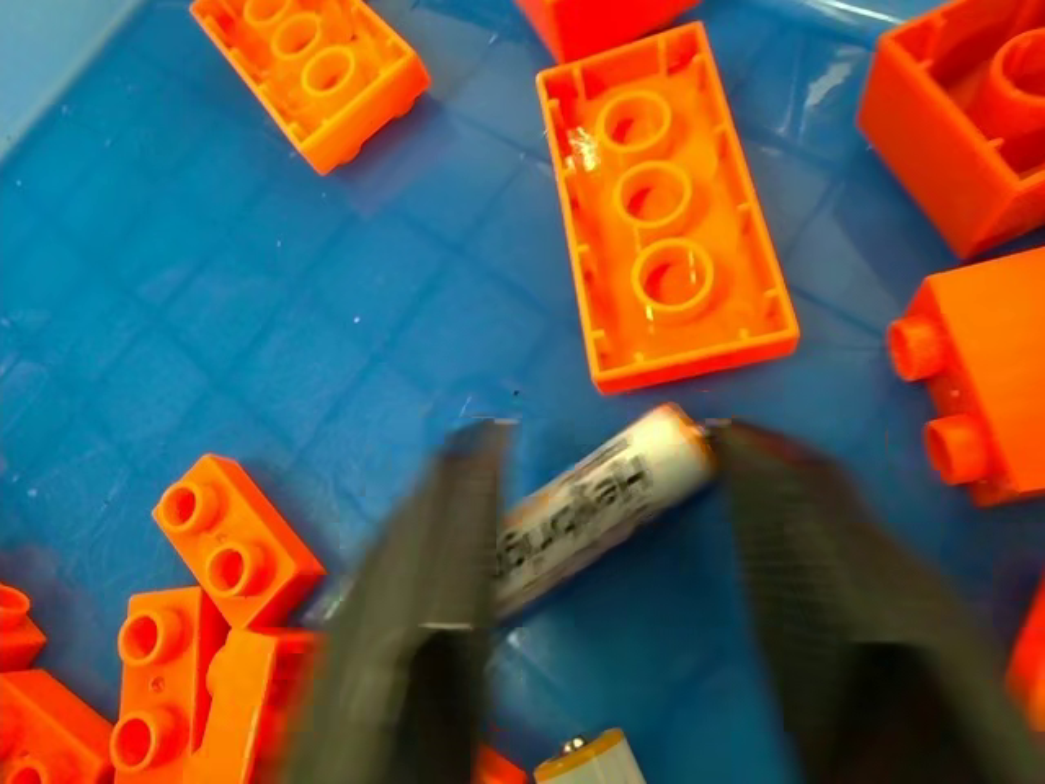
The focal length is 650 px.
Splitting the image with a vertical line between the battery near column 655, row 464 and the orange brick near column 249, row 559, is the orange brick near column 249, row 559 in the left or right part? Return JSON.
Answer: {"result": "left"}
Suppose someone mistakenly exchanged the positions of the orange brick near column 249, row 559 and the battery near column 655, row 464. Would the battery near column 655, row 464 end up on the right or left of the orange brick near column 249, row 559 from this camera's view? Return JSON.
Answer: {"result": "left"}
